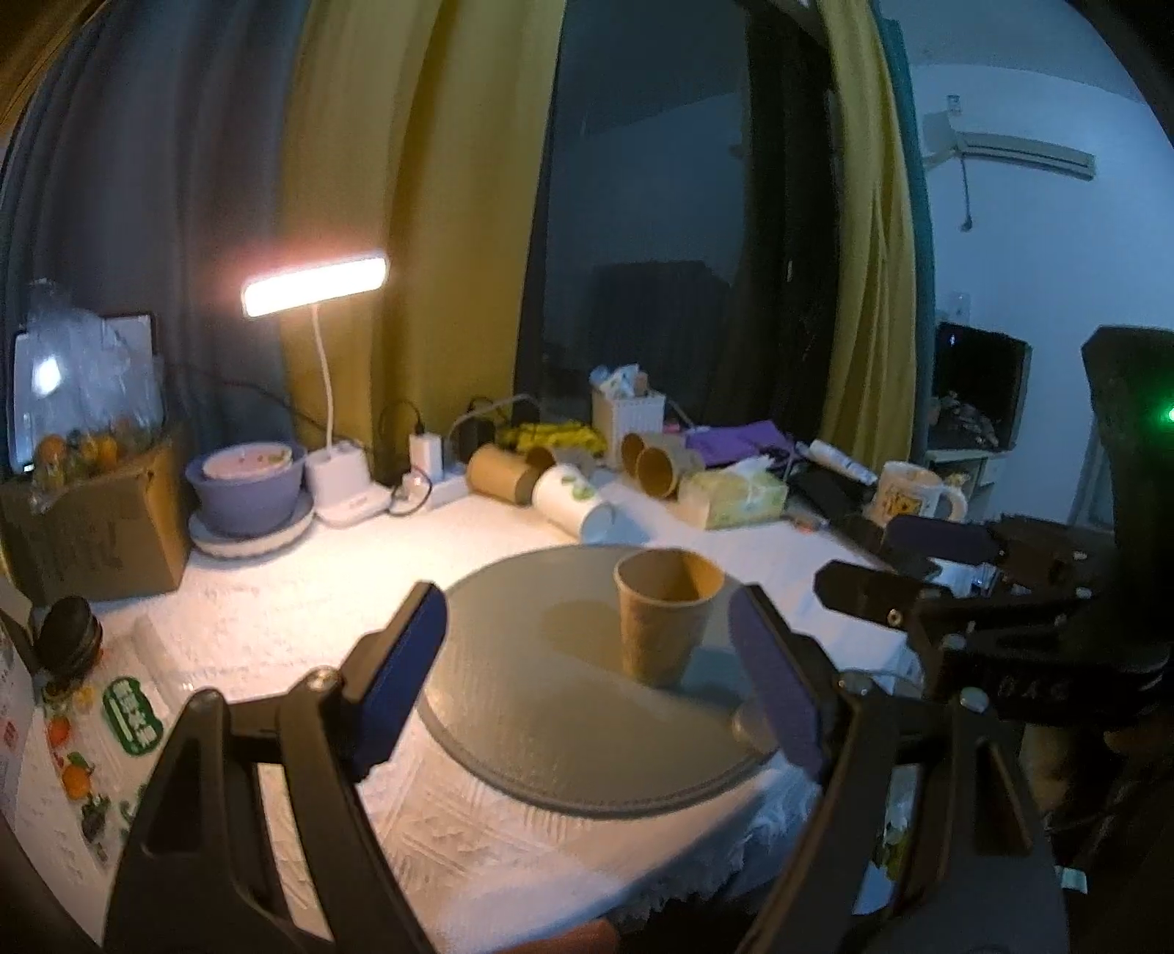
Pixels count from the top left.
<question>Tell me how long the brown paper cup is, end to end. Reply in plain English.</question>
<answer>It measures roughly 10.2 cm.</answer>
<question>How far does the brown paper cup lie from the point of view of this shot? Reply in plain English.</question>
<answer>Depth: 26.5 cm.</answer>
